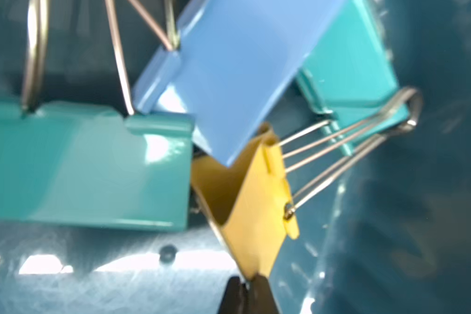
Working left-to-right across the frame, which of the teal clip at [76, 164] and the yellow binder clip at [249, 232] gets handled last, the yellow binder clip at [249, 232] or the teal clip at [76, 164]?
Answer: the yellow binder clip
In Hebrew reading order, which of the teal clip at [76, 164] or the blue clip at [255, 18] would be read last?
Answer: the teal clip
